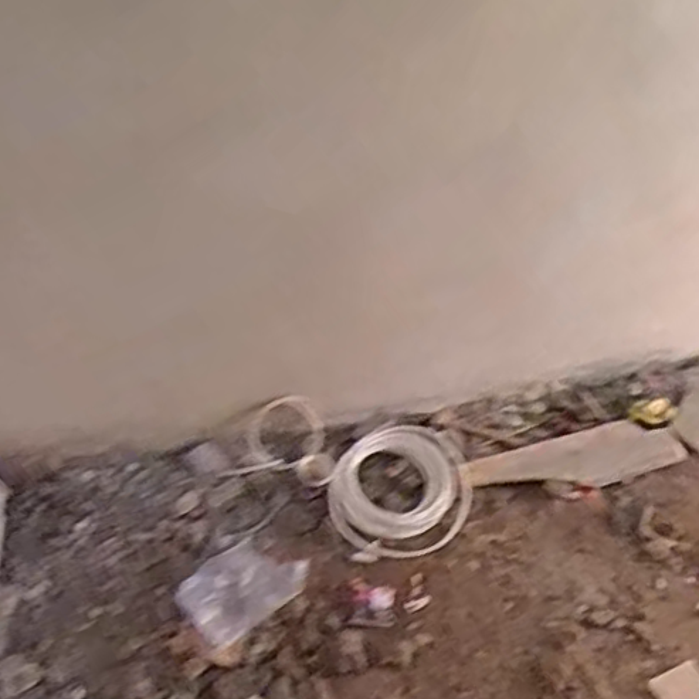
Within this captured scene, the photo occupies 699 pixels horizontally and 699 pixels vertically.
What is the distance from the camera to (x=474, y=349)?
2.035 metres

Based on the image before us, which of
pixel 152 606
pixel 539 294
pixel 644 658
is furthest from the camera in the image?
pixel 539 294

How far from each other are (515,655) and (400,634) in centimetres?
23.6

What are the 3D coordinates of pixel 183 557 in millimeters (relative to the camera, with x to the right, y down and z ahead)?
(-360, 455, 1788)

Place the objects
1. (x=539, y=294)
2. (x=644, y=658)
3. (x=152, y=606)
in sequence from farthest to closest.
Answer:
(x=539, y=294) → (x=152, y=606) → (x=644, y=658)

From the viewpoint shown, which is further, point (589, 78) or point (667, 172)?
point (667, 172)

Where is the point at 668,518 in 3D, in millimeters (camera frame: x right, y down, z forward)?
(723, 381, 1793)

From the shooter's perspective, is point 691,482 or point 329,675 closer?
point 329,675

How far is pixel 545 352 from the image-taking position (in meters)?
2.069

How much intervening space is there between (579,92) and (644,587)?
1.019 m

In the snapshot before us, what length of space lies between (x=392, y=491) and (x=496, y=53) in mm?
943

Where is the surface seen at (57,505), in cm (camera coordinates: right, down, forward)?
(-64.3, 34.8, 185.0)

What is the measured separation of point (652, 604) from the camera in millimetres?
1646

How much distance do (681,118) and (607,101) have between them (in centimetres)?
18.1

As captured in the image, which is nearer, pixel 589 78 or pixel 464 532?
pixel 589 78

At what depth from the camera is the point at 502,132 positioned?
64.96 inches

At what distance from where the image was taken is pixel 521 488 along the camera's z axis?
1884 mm

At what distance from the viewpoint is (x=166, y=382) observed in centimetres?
185.1

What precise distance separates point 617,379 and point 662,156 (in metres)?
0.578

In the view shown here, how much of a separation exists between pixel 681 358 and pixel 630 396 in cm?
19.3

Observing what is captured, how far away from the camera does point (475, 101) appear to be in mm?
1567

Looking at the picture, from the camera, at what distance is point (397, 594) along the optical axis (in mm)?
1707

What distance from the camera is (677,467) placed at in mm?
1885
